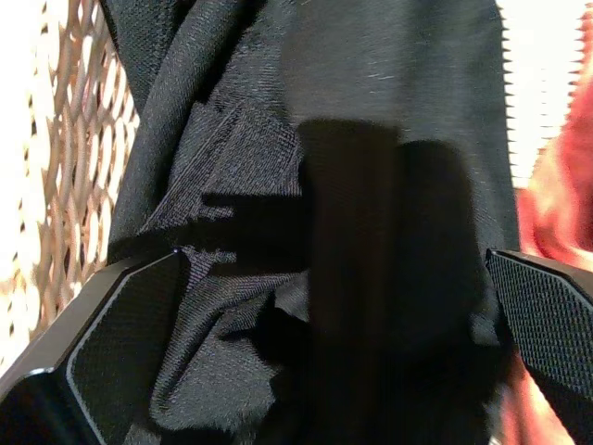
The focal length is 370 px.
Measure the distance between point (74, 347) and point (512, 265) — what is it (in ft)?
0.328

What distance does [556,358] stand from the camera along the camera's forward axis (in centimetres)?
8.2

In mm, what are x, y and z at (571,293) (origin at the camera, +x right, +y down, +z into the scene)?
(59, 14, 77)

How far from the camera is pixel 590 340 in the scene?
72mm

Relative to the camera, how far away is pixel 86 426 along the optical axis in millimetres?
67

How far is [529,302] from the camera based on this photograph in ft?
0.296

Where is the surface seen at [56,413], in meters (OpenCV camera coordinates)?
(-0.040, 0.032, 0.061)

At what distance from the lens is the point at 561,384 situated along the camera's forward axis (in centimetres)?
7.9

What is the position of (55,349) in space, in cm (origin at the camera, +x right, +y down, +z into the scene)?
(-4.0, 2.1, 6.1)

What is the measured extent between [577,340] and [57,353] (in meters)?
0.101

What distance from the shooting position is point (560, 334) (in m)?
0.081

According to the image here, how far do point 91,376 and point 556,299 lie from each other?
9.9 centimetres

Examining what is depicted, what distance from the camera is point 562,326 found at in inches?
3.15

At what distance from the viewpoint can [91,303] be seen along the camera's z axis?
0.073 m

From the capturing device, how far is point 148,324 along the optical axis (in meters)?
0.089
